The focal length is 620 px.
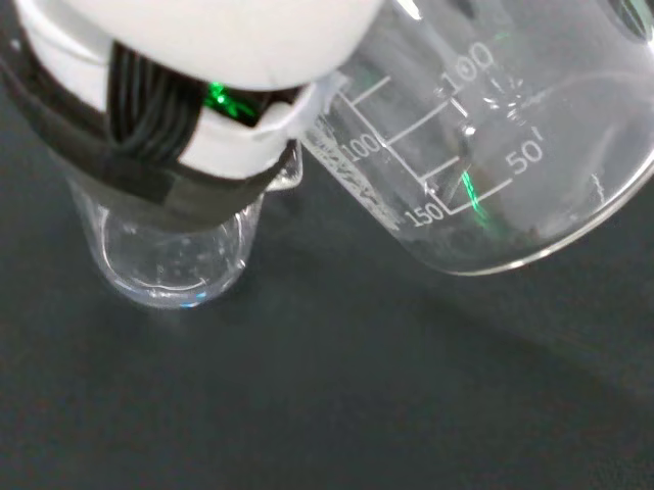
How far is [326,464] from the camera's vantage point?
0.246 metres

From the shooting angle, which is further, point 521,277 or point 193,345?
point 521,277

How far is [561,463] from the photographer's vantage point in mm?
267

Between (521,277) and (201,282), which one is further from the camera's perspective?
(521,277)

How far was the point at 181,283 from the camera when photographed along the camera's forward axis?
0.835 ft

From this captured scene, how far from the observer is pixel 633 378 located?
0.291 m

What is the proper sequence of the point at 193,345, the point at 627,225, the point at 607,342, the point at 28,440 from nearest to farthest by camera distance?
1. the point at 28,440
2. the point at 193,345
3. the point at 607,342
4. the point at 627,225

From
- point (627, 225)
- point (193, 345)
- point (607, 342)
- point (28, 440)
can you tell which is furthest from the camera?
point (627, 225)

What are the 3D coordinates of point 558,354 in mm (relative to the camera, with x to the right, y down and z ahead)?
(104, 50, 287)

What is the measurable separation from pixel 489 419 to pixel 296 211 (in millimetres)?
124

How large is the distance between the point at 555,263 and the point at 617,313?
0.122 feet

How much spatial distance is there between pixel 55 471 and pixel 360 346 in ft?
0.409

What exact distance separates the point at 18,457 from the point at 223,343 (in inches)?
3.23

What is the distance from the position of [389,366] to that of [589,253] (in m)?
0.123

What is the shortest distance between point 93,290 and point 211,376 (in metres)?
0.059

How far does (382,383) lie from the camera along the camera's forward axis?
0.264 metres

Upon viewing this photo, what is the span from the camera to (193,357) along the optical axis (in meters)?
0.251

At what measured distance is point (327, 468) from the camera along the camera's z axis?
0.245m

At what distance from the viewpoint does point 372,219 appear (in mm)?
294

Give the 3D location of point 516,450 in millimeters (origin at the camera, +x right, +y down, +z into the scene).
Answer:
(78, 86, 265)

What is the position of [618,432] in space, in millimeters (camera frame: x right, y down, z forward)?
(127, 83, 278)

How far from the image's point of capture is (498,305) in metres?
0.290

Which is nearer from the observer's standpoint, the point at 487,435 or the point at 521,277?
the point at 487,435
